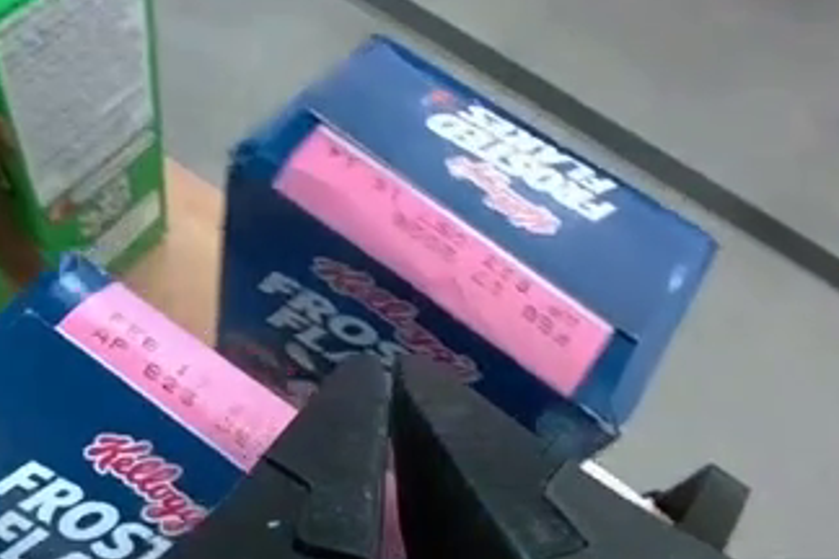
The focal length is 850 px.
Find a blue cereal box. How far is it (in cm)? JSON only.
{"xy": [436, 239], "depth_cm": 12.7}
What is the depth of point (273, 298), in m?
0.157
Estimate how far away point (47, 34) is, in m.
0.160
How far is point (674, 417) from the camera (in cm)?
137.2
